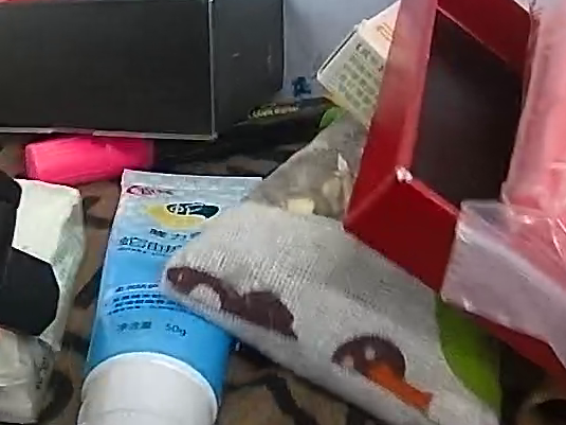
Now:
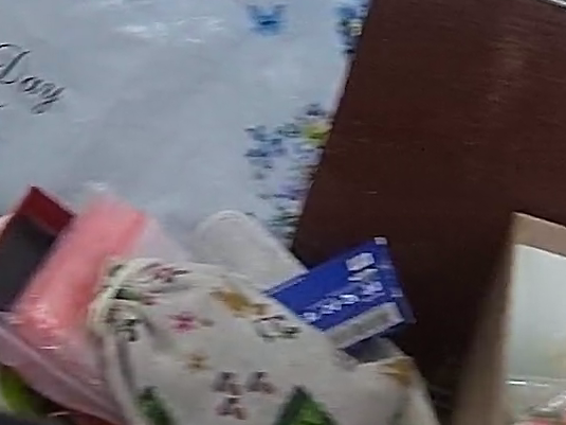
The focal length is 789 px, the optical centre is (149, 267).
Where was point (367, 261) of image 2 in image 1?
out of view
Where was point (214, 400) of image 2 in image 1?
out of view
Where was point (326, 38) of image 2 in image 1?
out of view
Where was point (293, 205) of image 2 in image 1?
out of view
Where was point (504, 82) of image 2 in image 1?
out of view
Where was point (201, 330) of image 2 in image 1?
out of view
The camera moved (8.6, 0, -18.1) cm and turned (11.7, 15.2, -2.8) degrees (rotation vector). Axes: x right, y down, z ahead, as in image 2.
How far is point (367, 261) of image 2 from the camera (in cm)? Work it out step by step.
In image 1: out of view, so can't triangulate
Depth by eye ≈ 37.4 cm
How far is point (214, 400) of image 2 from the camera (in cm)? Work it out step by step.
In image 1: out of view, so can't triangulate
Depth by eye ≈ 30.1 cm
